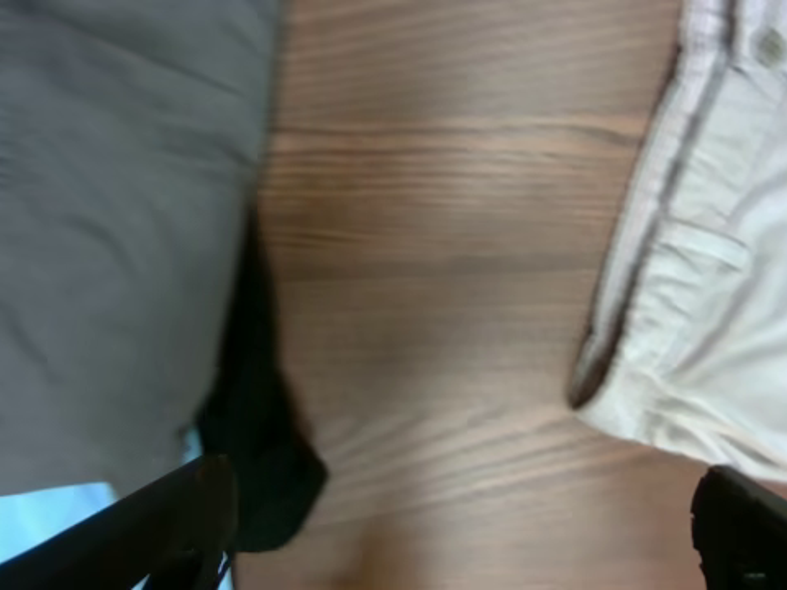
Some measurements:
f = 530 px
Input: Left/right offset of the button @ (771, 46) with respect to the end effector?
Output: 0.156 m right
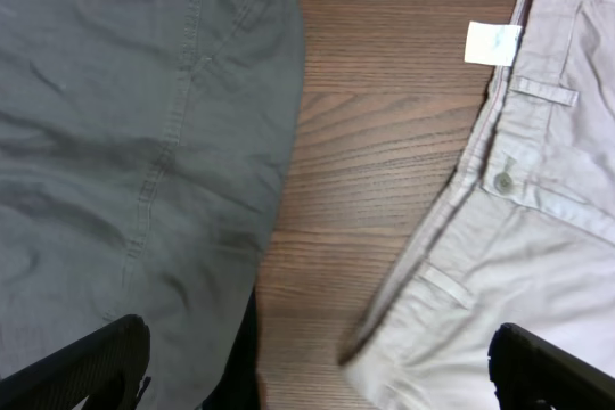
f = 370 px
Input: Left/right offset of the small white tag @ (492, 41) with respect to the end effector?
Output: 0.153 m right
